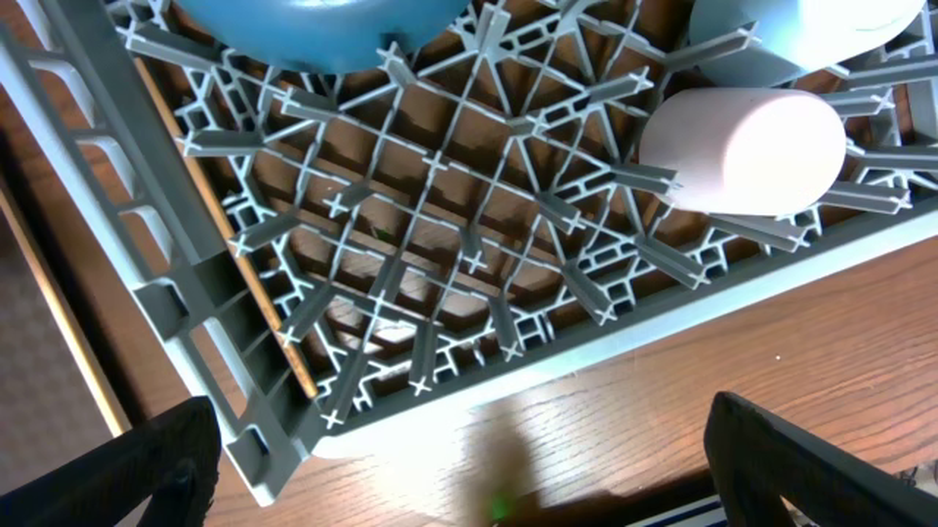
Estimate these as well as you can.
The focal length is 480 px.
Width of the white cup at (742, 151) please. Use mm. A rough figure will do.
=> 61 millimeters
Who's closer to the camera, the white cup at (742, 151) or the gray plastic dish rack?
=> The white cup
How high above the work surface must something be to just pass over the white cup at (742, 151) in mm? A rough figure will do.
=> 112 millimeters
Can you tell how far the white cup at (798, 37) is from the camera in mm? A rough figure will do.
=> 216 millimeters
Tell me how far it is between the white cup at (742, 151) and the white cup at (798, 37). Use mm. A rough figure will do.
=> 59 millimeters
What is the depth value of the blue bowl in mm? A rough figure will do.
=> 224 millimeters
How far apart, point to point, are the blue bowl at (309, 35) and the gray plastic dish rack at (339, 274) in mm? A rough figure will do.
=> 161 millimeters
